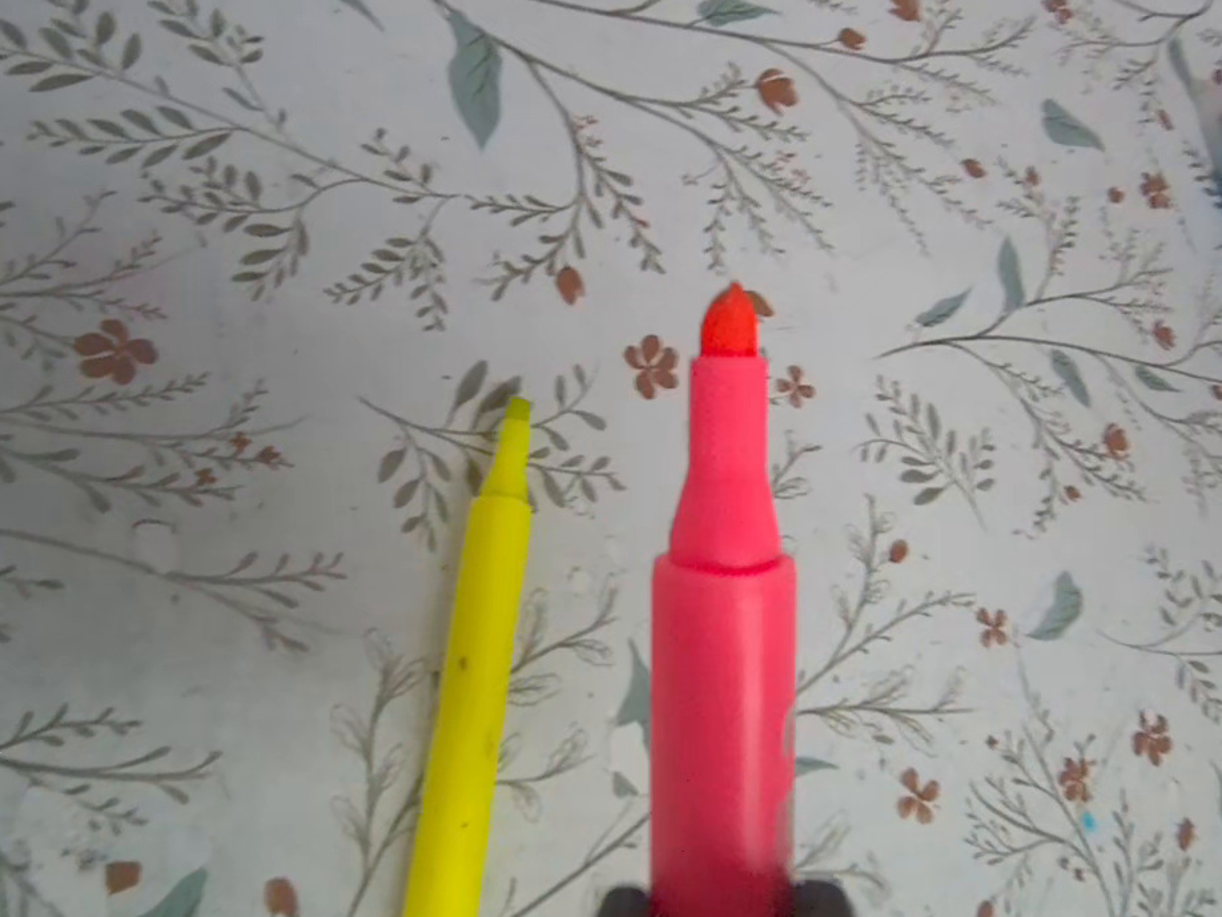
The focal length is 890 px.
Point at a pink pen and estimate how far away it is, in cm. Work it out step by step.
Pixel: (722, 749)
Endpoints: (652, 756), (794, 758)
Span in the image = sqrt((794 - 652)**2 + (758 - 756)**2) = 142 px
Real span ~ 1.4 cm
Distance = focal length * real span / span in the image = 890 * 1.4 / 142 = 8.8 cm
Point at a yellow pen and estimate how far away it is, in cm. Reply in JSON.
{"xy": [447, 872], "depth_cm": 18.9}
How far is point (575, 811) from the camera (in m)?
0.216
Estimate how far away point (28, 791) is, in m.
0.176
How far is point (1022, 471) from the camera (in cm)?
29.8
